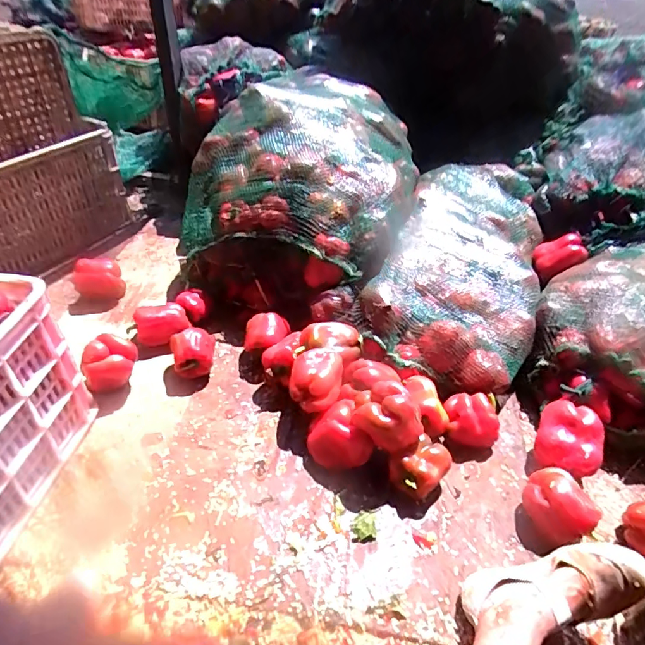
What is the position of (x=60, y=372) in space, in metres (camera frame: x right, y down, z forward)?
(-0.429, 0.082, 0.774)

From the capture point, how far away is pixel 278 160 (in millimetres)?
1040

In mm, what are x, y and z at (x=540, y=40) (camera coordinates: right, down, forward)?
(590, -765, 1281)

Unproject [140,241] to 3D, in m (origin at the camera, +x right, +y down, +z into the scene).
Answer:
(-0.548, -0.245, 1.425)

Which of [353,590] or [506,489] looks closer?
[353,590]

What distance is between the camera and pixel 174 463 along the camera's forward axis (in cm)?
83.0

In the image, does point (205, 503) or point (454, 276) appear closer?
point (205, 503)

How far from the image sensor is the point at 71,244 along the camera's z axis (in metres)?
1.411

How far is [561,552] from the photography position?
0.642 meters

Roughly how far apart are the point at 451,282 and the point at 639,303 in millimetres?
351

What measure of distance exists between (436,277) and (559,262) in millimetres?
323

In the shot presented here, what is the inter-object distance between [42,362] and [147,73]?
1.064m

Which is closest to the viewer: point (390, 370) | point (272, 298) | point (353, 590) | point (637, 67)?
point (353, 590)

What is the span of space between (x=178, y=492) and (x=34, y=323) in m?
0.352

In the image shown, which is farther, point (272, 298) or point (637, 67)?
point (637, 67)

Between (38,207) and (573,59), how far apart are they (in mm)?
1564

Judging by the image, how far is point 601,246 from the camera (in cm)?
114.7

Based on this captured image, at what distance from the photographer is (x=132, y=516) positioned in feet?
2.478

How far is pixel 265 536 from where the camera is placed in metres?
0.734

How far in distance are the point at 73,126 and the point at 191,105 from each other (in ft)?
1.093

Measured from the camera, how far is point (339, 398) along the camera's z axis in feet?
2.911

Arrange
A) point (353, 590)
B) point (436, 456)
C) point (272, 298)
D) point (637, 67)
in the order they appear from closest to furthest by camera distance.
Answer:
point (353, 590), point (436, 456), point (272, 298), point (637, 67)

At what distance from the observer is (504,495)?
809 mm
